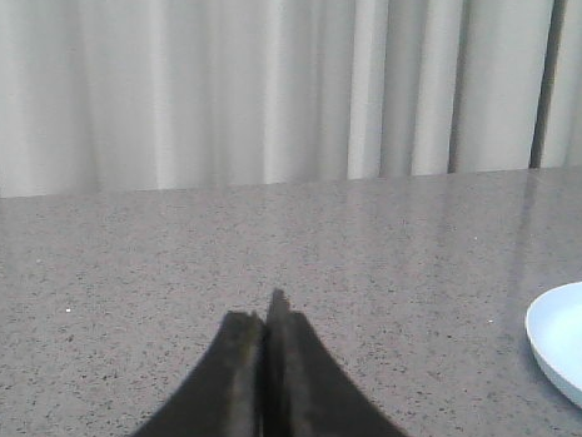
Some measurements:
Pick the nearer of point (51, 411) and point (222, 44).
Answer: Point (51, 411)
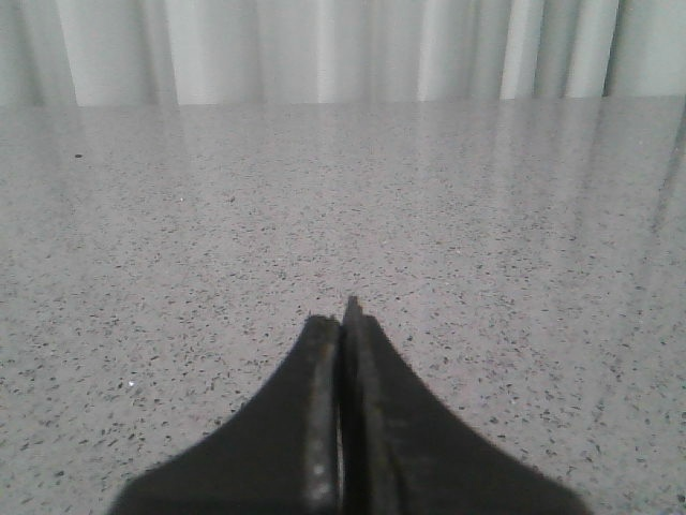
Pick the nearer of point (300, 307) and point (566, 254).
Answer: Point (300, 307)
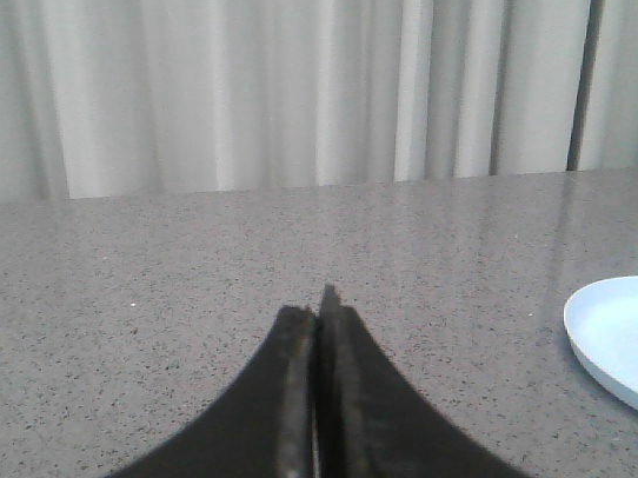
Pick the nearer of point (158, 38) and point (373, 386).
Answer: Point (373, 386)
